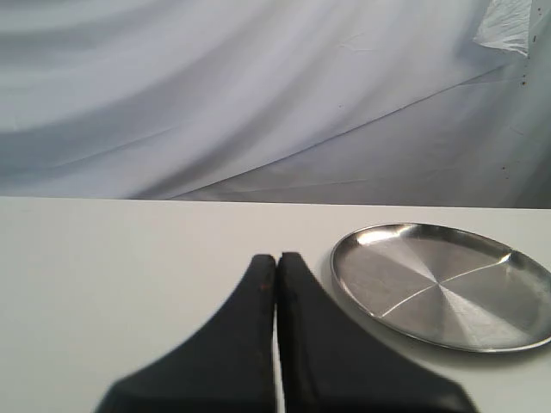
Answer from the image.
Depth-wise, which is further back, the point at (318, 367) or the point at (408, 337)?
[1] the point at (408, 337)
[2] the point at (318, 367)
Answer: 1
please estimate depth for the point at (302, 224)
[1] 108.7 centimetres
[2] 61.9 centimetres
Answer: 2
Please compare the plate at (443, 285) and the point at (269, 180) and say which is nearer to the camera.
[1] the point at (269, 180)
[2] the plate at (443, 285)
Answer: 2
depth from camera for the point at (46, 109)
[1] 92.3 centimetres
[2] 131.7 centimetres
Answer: 1
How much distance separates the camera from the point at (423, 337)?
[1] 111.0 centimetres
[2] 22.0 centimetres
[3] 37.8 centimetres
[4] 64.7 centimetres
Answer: 3
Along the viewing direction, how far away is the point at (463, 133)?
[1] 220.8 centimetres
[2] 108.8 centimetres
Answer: 2
